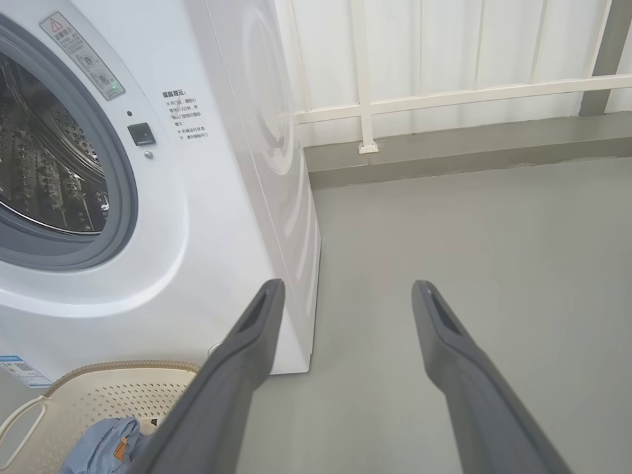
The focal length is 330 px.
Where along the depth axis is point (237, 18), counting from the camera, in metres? 0.348 metres
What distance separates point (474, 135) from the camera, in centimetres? 109.3 centimetres
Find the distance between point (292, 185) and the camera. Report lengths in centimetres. 56.5 centimetres
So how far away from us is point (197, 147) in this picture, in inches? 12.6 inches
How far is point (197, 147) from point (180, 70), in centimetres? 6.8 centimetres
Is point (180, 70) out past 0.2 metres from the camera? yes
